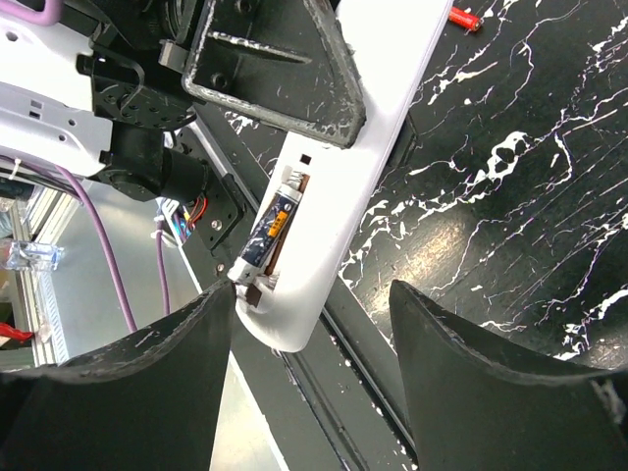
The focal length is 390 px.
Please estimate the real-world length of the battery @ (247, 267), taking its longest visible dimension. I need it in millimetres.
49mm
